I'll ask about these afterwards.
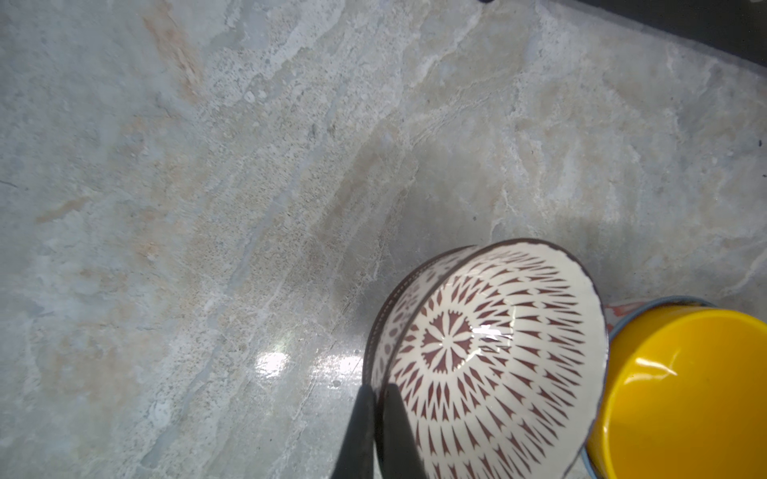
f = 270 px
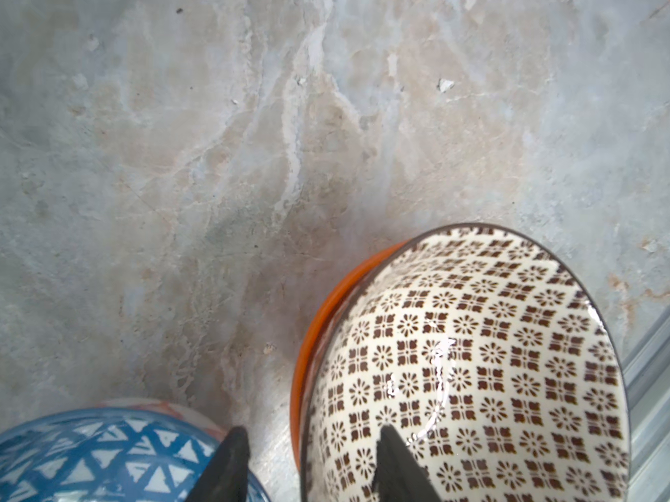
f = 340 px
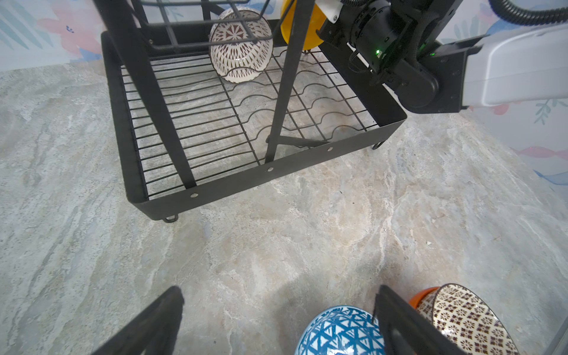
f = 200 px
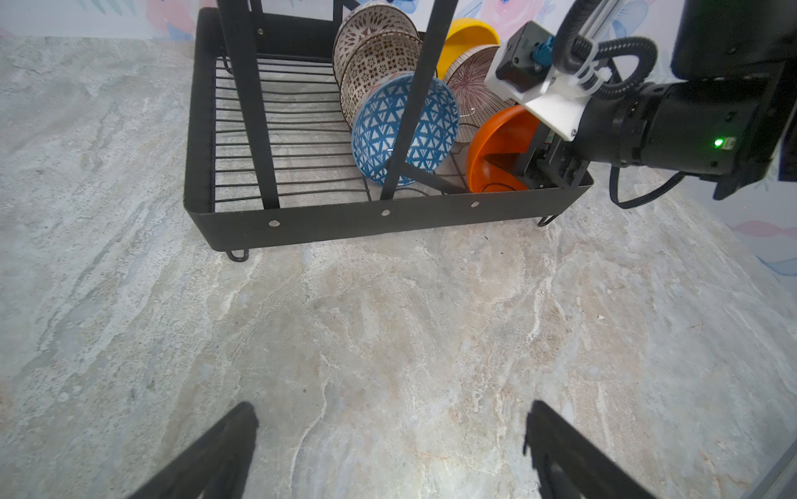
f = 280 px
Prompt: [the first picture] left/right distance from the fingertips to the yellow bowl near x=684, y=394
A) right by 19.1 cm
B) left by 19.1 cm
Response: A

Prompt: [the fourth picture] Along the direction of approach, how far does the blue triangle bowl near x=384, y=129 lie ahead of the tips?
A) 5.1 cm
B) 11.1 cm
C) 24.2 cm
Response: C

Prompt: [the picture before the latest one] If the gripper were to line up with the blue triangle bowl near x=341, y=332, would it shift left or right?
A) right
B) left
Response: A

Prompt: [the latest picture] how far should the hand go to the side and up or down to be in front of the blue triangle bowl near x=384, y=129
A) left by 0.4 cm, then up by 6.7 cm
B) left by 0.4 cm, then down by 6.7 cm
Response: A

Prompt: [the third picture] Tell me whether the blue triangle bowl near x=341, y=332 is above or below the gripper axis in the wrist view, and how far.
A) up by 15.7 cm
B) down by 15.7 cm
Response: B

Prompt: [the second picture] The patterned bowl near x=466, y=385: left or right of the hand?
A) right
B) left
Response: A

